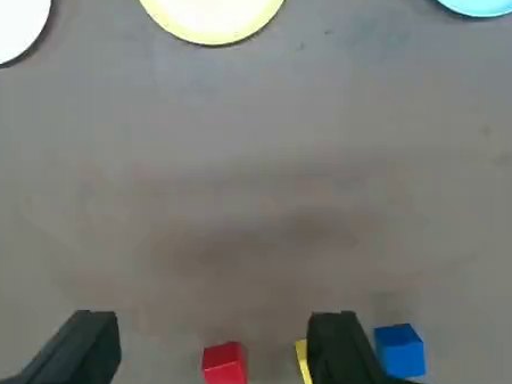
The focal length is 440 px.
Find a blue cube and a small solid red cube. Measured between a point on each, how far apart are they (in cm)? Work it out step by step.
Blue cube: pixel (398, 345), depth ≈ 55.7 cm
Small solid red cube: pixel (224, 360), depth ≈ 56.5 cm
Offset across the image ≈ 22.3 cm
Depth offset = 56.5 - 55.7 = 0.8 cm
Straight-line distance = sqrt(offset across the image^2 + depth offset^2) = sqrt(22.3^2 + 0.8^2) = 22.3 cm
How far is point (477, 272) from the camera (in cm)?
59.1
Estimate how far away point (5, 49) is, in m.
0.511
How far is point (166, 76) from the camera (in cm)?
53.2
